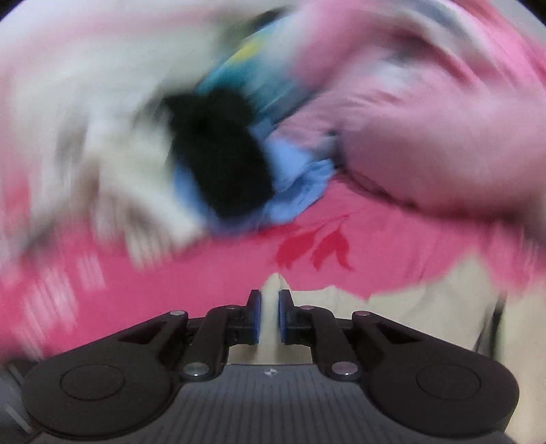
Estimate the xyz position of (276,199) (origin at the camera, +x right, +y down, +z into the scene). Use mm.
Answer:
(5, -44, 332)

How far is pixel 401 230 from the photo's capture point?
0.305 m

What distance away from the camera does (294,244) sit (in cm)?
29.7

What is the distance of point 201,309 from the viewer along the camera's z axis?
8.84 inches

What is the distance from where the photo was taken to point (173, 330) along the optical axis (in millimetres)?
74

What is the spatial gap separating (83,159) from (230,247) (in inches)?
9.44

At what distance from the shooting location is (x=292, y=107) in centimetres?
46.3

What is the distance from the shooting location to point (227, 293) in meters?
0.240

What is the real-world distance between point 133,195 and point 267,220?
6.82 inches

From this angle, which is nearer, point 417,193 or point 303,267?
point 303,267

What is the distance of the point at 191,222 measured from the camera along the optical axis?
28.5 centimetres

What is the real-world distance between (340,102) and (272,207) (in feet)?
0.795

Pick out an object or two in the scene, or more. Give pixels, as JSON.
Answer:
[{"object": "jacket", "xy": [410, 307]}]

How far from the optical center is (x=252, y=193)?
285mm

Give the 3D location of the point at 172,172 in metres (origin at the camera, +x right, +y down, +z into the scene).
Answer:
(-0.123, -0.075, 0.290)

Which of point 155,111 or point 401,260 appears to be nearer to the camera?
point 401,260

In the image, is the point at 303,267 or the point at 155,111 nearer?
the point at 303,267

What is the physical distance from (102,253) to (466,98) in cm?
54.4
